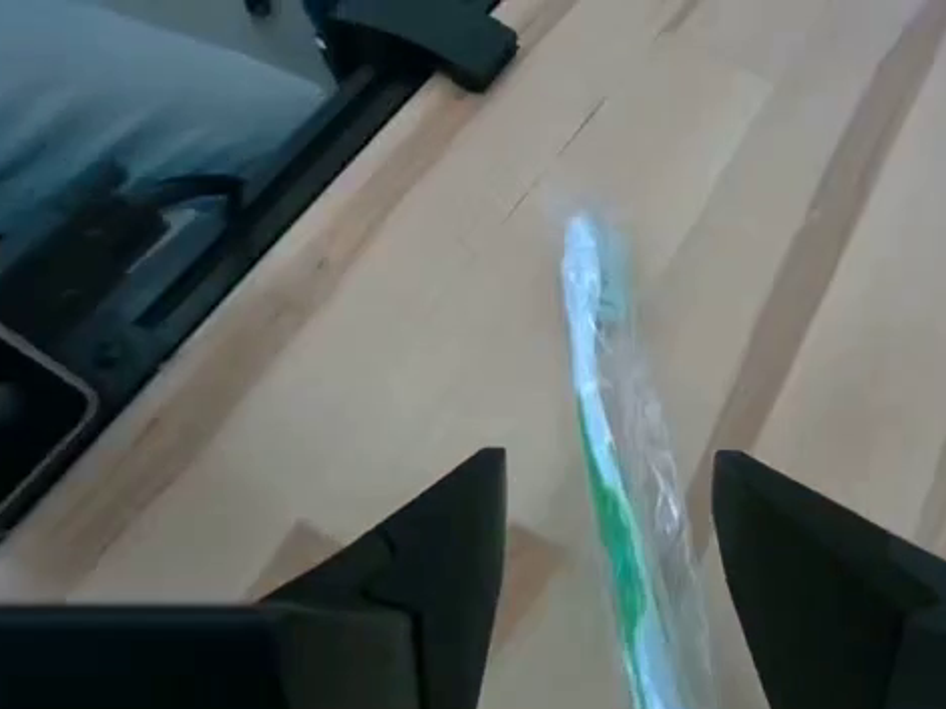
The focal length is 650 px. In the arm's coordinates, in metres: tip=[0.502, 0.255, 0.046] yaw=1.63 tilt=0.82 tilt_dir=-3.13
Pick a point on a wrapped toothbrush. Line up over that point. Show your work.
Wrapped toothbrush: at (607, 452)
Where the gripper would land: (582, 533)
Gap right in the picture ≈ 0.006 m
Gap up in the picture ≈ 0.019 m
Picture right, in the arm's axes = (cos(yaw), sin(yaw)) = (cos(1.63), sin(1.63)) = (-0.059, 0.998)
Picture up, in the arm's axes = (-sin(yaw), cos(yaw)) = (-0.998, -0.059)
Move = gap right × picture right + gap up × picture up = 0.006 × (-0.059, 0.998) + 0.019 × (-0.998, -0.059) = (-0.019, 0.005) m
Target = tip + move = (0.502, 0.255) + (-0.019, 0.005) = (0.483, 0.260) m
Length of the move = √((-0.019)² + 0.005²) = 0.01965 m
Lined up before the move (within 0.02 m)? 0.01965 < 0.02, so yes
